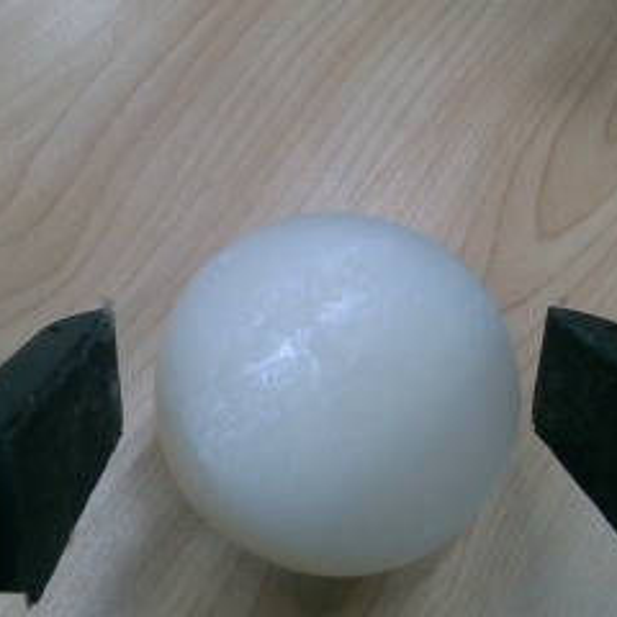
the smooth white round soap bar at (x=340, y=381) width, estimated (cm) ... 6
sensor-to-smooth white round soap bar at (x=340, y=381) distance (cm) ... 9
